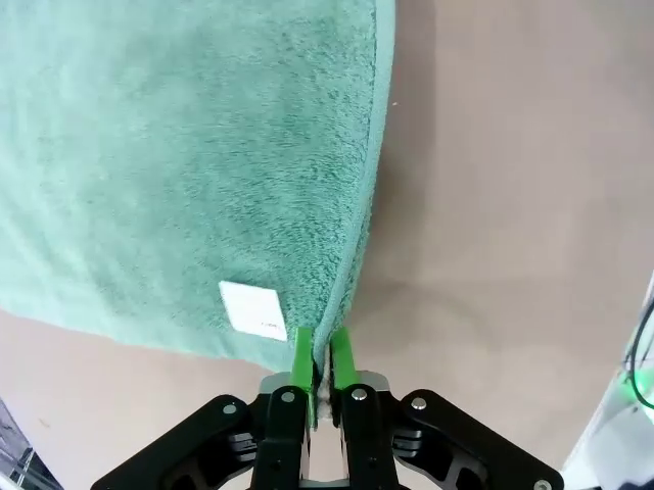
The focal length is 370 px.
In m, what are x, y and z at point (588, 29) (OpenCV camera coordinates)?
(0.107, -0.091, 0.102)

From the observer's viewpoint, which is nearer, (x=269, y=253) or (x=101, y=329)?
(x=269, y=253)

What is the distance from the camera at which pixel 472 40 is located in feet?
0.380

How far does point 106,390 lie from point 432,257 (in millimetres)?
249

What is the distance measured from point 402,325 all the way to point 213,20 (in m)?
0.158

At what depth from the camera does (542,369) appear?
0.541 feet

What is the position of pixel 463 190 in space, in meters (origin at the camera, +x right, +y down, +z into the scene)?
(0.055, -0.025, 0.140)

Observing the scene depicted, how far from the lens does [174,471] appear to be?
0.076 meters

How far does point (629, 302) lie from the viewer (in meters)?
0.142

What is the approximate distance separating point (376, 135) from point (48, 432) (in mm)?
454

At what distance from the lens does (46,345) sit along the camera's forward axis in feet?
0.761

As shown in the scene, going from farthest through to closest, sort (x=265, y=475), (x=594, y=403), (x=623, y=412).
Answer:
(x=623, y=412) > (x=594, y=403) > (x=265, y=475)

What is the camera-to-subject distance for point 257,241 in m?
0.159

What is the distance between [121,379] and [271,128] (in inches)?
8.02

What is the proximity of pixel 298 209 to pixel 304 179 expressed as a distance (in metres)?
0.013

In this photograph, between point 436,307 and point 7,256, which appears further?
point 7,256

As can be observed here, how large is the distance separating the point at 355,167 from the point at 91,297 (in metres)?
0.174

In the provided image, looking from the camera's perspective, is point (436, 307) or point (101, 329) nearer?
point (436, 307)

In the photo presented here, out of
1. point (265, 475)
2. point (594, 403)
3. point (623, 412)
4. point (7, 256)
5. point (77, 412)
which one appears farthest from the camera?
point (623, 412)

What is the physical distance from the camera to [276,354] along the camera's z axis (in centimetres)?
18.2

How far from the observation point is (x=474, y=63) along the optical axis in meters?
0.120

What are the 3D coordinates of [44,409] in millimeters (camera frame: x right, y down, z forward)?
(-293, 165, 281)

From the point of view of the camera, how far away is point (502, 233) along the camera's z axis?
14.3cm
